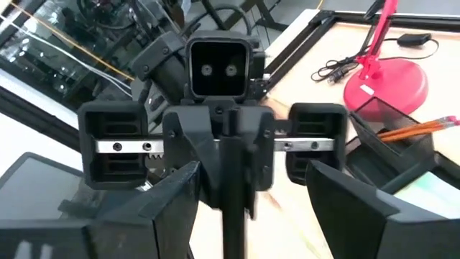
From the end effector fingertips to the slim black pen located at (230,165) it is 0.012 metres.
